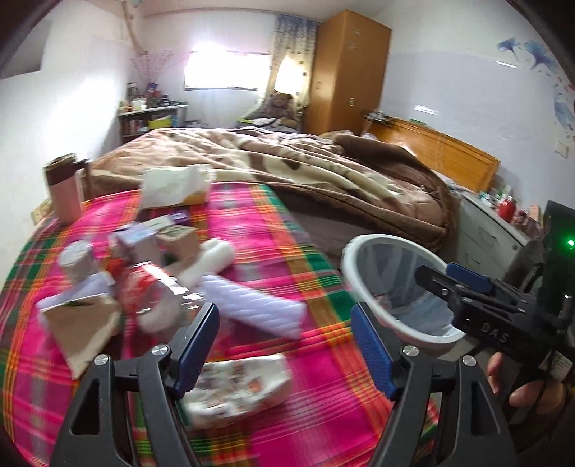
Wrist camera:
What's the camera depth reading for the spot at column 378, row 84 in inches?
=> 65.0 inches.
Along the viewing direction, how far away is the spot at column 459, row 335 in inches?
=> 8.3 inches.
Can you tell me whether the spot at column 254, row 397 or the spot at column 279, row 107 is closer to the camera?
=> The spot at column 254, row 397.
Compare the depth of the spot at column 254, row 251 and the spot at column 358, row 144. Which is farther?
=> The spot at column 358, row 144.
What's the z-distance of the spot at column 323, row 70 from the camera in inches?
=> 69.6 inches.
